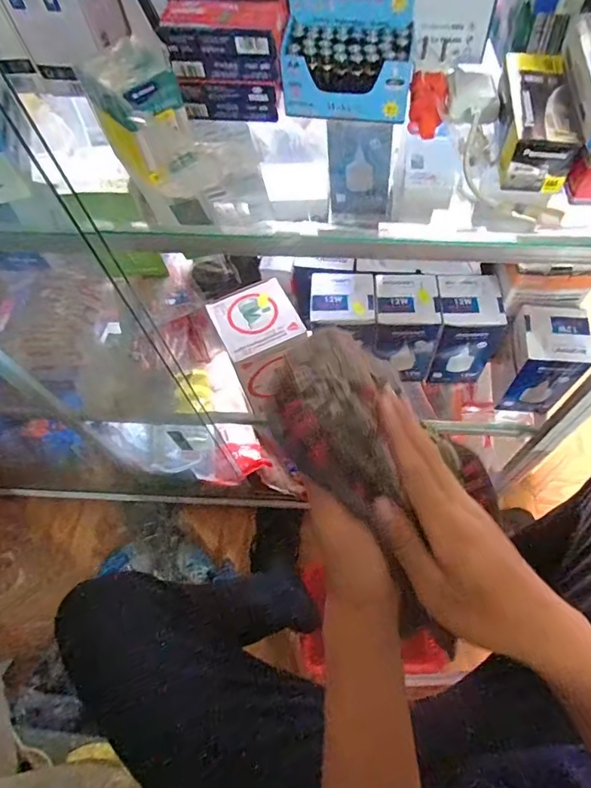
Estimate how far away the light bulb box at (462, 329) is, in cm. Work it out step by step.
Edge pixels: (476, 274), (465, 383)
Actual size ≈ 15.9 cm
Size in the image = sqrt((476 - 465)^2 + (383 - 274)^2) = 110 px
Focal length ≈ 470 px
Distance from the camera = focal length * actual size / size in the image = 470 * 15.9 / 110 = 67.9 cm
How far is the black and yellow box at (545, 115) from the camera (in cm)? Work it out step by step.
Edge pixels: (541, 54), (539, 193)
Actual size ≈ 12.4 cm
Size in the image = sqrt((541 - 539)^2 + (193 - 54)^2) = 139 px
Distance from the camera = focal length * actual size / size in the image = 470 * 12.4 / 139 = 41.9 cm
